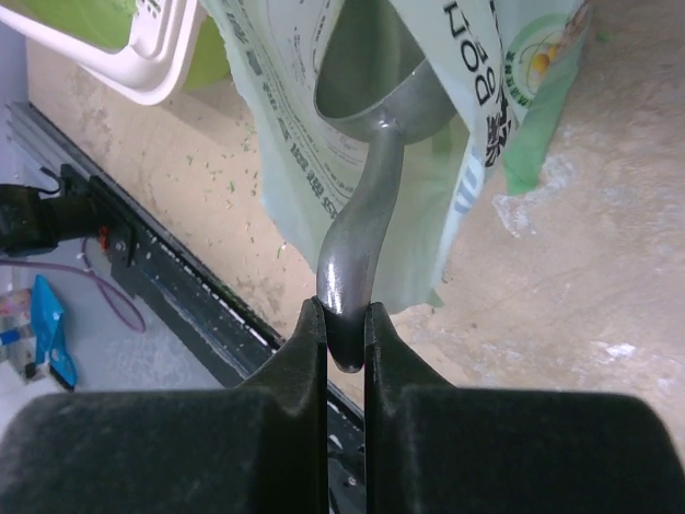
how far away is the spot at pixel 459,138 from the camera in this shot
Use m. ~0.192 m
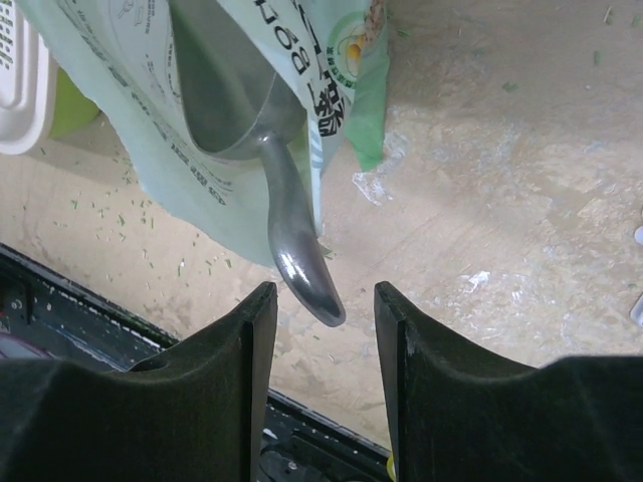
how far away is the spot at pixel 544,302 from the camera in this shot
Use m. ~0.297 m
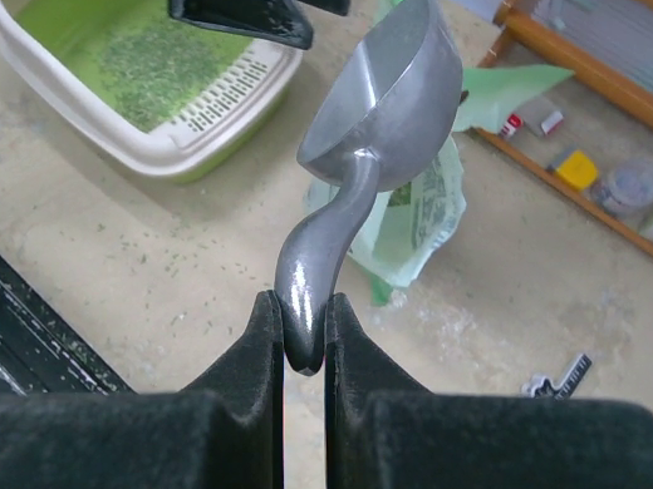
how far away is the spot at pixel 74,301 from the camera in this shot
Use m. ~0.592 m
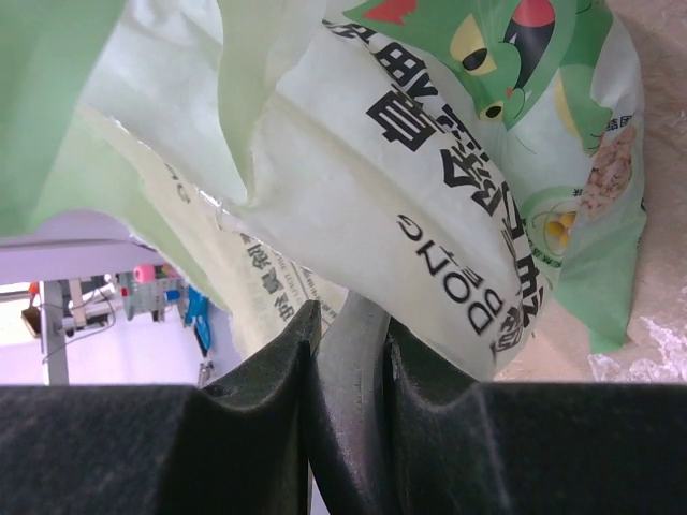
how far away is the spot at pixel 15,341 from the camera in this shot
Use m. ~2.794 m
